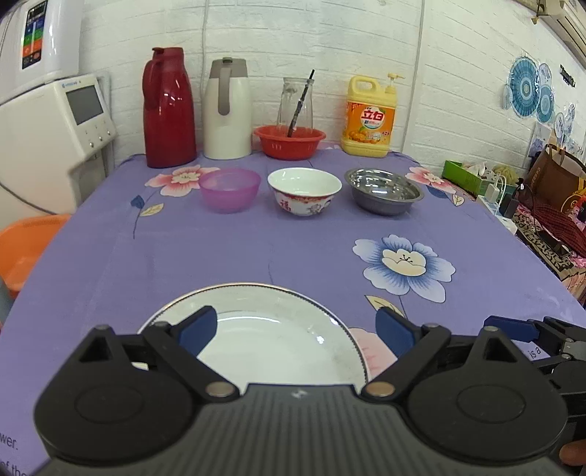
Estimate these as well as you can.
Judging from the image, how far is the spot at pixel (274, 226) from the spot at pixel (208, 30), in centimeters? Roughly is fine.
About 62 cm.
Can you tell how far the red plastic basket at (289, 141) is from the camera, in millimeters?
About 612 mm.
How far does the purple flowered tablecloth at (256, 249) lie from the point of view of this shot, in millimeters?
About 345 mm.
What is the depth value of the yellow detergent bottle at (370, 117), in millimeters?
About 691 mm.
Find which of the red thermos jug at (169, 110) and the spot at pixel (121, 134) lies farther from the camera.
The spot at pixel (121, 134).
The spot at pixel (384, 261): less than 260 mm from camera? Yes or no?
No.
